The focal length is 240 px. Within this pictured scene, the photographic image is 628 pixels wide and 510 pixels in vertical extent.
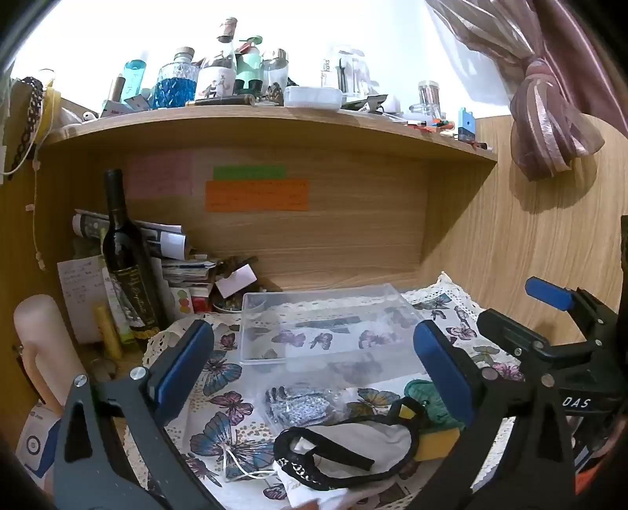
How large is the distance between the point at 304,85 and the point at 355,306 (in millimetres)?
484

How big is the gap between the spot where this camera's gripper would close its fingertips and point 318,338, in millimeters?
281

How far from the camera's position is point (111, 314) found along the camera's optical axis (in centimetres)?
27.5

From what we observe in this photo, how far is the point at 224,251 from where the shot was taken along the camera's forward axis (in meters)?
0.471

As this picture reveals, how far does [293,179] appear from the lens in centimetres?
47.0

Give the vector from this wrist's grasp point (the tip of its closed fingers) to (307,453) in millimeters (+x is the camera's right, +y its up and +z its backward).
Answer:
(-4, -123, -10)

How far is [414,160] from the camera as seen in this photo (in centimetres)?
53.0

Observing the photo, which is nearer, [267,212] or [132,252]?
[132,252]

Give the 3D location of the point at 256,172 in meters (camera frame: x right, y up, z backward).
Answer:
(-0.112, 0.158, -0.447)

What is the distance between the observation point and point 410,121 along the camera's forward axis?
305 millimetres

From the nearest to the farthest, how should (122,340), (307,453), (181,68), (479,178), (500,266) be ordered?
(307,453) < (181,68) < (122,340) < (500,266) < (479,178)

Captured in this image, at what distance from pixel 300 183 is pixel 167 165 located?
0.912ft

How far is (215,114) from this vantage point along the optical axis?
0.212 meters

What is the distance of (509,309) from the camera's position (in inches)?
13.26

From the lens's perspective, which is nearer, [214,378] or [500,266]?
[214,378]

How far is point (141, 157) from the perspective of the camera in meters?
0.362

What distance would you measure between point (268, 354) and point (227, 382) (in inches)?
3.30

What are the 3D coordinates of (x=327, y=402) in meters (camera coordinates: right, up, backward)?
(0.017, -0.185, -0.258)

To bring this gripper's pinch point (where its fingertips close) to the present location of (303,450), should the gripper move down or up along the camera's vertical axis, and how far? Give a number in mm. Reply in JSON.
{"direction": "down", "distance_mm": 124}

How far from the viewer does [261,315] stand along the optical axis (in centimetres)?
41.6

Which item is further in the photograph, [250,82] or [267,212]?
[267,212]

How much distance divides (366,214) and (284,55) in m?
0.377

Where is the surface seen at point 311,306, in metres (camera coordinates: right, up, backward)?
(-0.003, -0.107, -0.479)

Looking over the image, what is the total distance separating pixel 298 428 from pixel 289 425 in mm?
61

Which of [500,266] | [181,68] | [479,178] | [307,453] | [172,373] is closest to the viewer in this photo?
[172,373]

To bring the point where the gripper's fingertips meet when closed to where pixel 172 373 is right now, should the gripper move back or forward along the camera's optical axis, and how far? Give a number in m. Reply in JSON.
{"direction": "back", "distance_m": 0.065}

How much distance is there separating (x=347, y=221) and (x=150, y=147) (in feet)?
1.430
